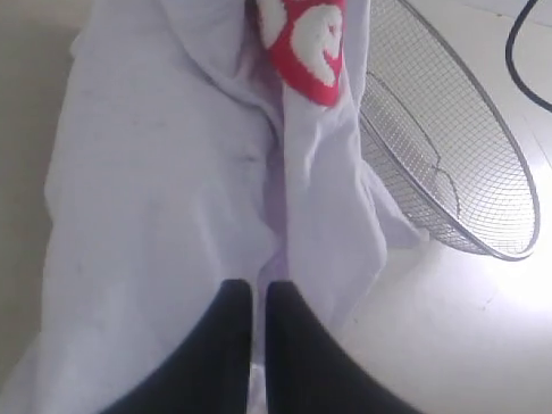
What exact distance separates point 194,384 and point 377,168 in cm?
38.5

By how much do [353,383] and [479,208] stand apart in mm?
521

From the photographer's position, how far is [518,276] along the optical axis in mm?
584

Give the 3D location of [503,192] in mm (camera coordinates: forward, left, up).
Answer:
(565, -228, 14)

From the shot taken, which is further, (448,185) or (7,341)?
(448,185)

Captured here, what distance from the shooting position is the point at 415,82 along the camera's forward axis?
1.979 feet

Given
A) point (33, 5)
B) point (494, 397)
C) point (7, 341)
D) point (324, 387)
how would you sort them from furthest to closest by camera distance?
point (494, 397), point (33, 5), point (7, 341), point (324, 387)

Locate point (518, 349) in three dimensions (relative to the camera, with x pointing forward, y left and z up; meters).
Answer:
(0.526, -0.225, -0.132)

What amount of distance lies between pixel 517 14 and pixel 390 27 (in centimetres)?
43.1

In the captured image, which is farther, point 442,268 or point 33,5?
point 442,268

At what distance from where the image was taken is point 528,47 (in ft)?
2.994

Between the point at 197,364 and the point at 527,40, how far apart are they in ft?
3.235

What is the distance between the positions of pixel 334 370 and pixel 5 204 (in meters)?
0.272

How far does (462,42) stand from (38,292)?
0.660 m

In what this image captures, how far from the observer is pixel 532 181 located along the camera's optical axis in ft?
1.842

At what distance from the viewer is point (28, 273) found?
293 mm

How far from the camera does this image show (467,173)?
0.582m

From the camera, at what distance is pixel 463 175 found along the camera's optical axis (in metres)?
0.581

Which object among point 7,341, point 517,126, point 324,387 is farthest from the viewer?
point 517,126

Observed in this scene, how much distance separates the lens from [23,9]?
1.186ft

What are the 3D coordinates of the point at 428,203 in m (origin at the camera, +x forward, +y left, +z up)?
(0.427, -0.116, 0.003)

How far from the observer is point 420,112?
60.4cm

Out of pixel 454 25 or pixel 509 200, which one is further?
pixel 454 25
